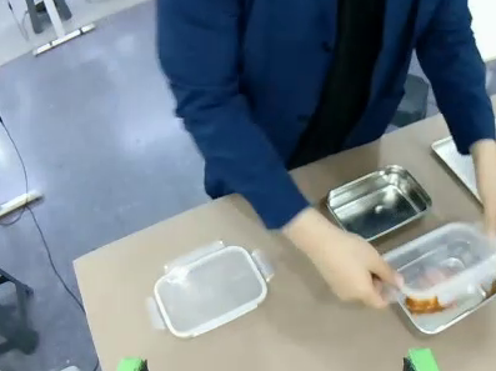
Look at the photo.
Confirm or deny: the lid located at (x=215, y=284) is wider than 30 centimeters. True or false?
Answer: False
how far away is the tray located at (x=384, y=201) from the lid located at (x=215, y=284)
Answer: roughly 37.3 centimeters
depth of the tray located at (x=384, y=201)
Answer: It's roughly 89.4 centimeters from the lens.
What's the camera's distance to the lid located at (x=215, y=284)?
Answer: Roughly 80.3 centimeters.
